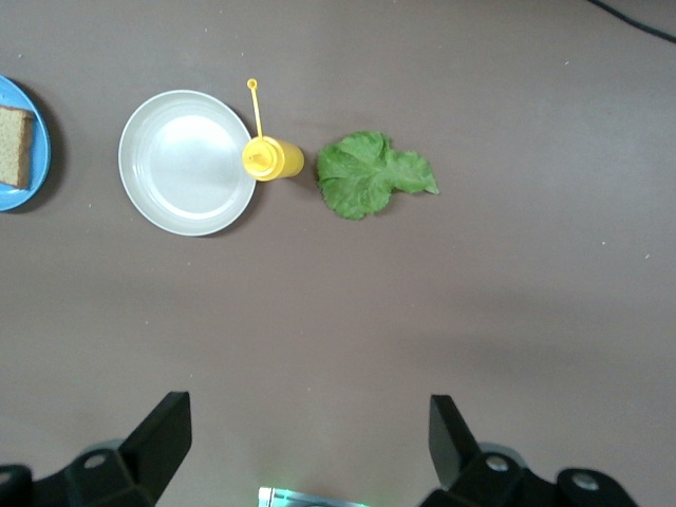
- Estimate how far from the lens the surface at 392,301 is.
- Measured from the camera, the surface at 392,301 is 61.2 centimetres away.
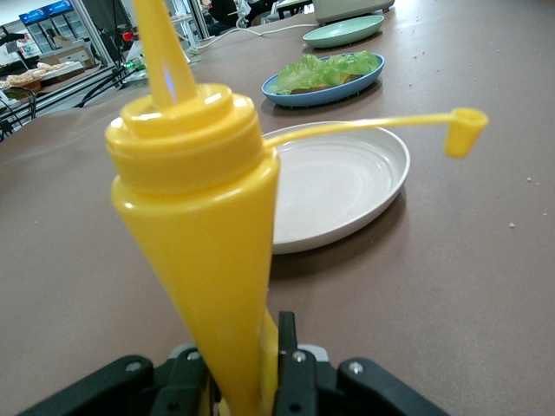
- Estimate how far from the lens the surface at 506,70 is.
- Measured from the camera, the surface at 506,70 is 42.9 centimetres away.
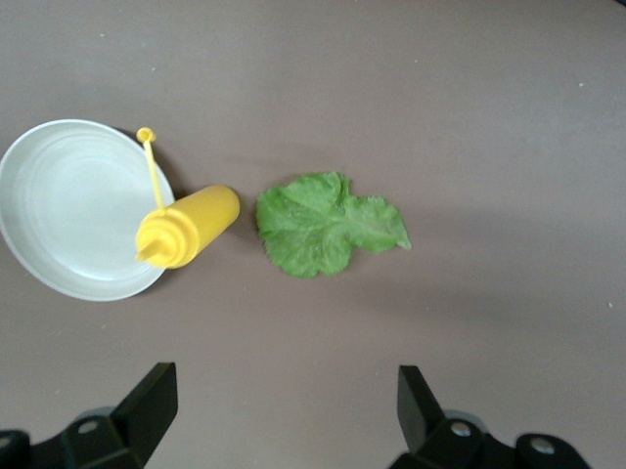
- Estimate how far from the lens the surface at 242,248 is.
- Measured from the camera, the surface at 242,248 is 43.3 centimetres away.
